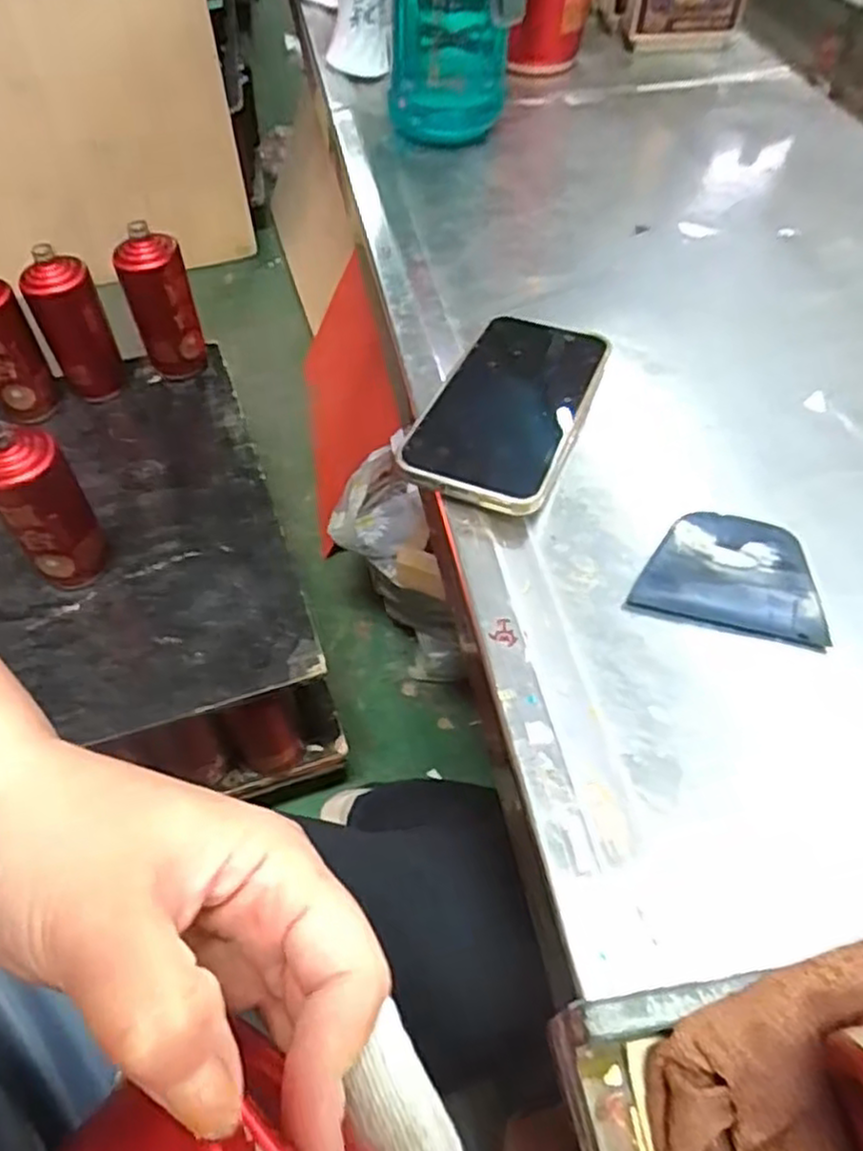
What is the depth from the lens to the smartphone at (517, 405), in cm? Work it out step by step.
Opposite edges: (543, 323), (460, 502)
Actual size across the view ≈ 10.6 cm
Size in the image = √((543 - 460)² + (502 - 323)²) = 197 px
Focal length ≈ 730 px
Depth = focal length · actual size / size in the image = 730 · 10.6 / 197 = 39.3 cm
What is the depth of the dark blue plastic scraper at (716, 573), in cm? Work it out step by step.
Opposite edges: (626, 597), (832, 643)
Actual size across the view ≈ 9.4 cm
Size in the image = √((832 - 626)² + (643 - 597)²) = 211 px
Depth = focal length · actual size / size in the image = 730 · 9.4 / 211 = 32.5 cm
